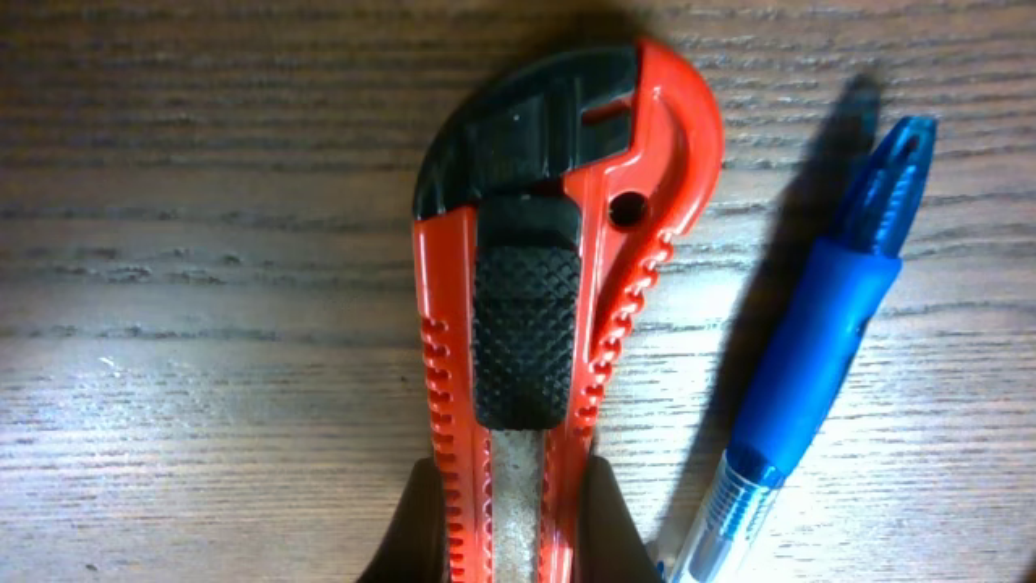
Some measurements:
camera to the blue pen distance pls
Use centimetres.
7.0
